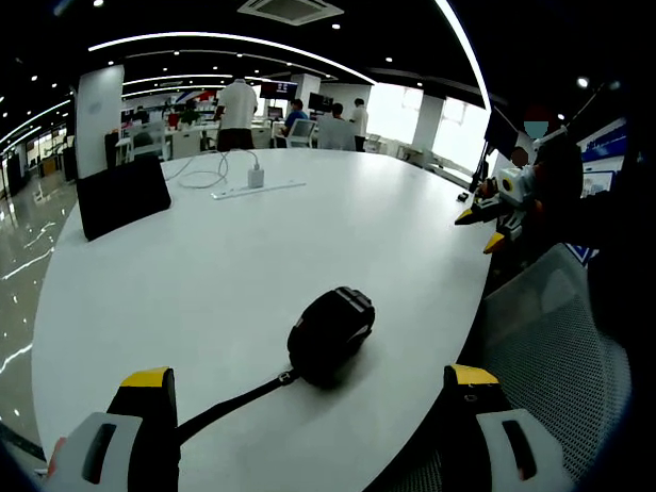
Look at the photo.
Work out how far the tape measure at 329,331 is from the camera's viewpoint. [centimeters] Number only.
17
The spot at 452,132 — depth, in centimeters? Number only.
428
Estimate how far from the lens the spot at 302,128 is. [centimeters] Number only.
246
